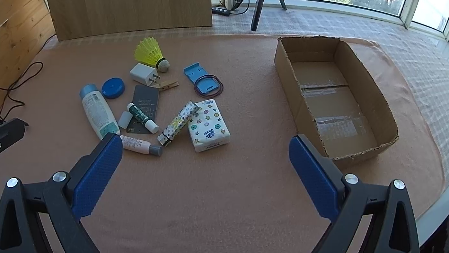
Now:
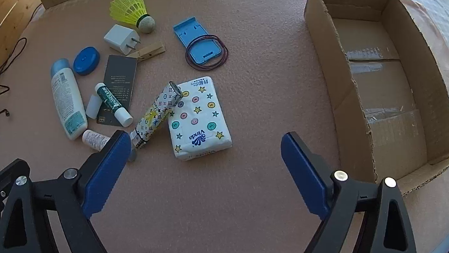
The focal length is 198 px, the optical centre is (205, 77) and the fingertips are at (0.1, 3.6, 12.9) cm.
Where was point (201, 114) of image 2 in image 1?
[210, 120]
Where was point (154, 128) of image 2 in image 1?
[179, 130]
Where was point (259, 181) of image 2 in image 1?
[249, 164]
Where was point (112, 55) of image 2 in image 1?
[138, 85]
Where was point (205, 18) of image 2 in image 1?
[205, 64]
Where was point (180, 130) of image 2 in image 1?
[197, 130]
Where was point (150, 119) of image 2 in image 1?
[176, 124]
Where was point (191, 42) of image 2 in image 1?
[197, 79]
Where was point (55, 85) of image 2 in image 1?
[88, 103]
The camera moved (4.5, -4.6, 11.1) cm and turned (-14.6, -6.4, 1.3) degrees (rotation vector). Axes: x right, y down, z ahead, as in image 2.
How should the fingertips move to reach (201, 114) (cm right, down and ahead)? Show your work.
Match in image 1: (210, 120)
Lens distortion: small
Corrected for the turn = (210, 120) rotated by (14.6, 6.4, -1.3) degrees = (232, 69)
Parallax in y = 69 - 114 = -45 px
Pixels from centre = 69 - 77 = -8 px
Depth = (focal length * move down - pixels from centre * move ahead) / parallax = (198 * (-4.6) - (-8) * 11.1) / (-45) = (-910.8 - (-88.8)) / (-45) = -822 / (-45) = 18.3 cm
Right of the camera = (x - centre x) * depth / focal length = (201 - 205) * 18.3 / 198 = -0.4 cm
Down from the camera = (y - centre y) * depth / focal length = (114 - 77) * 18.3 / 198 = 3.4 cm
From the fingertips = (right, down, depth) - fingertips = (-0.4, 3.4, 18.3) - (0.1, 3.6, 12.9) = (-0.5, -0.2, 5.4) cm
If I closed now, would that point be between the fingertips? no
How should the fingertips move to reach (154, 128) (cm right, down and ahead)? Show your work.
Match in image 1: (179, 130)
Lens distortion: small
Corrected for the turn = (179, 130) rotated by (14.6, 6.4, -1.3) degrees = (202, 78)
Parallax in y = 78 - 128 = -50 px
Pixels from centre = 78 - 77 = 1 px
Depth = (focal length * move down - pixels from centre * move ahead) / parallax = (198 * (-4.6) - 1 * 11.1) / (-50) = (-910.8 - 11.1) / (-50) = -921.9 / (-50) = 18.4 cm
Right of the camera ~ -4.9 cm
Down from the camera ~ 5.0 cm
From the fingertips = (right, down, depth) - fingertips = (-4.9, 5.0, 18.4) - (0.1, 3.6, 12.9) = (-5.0, 1.4, 5.5) cm
If I closed now, would that point be between the fingertips? no
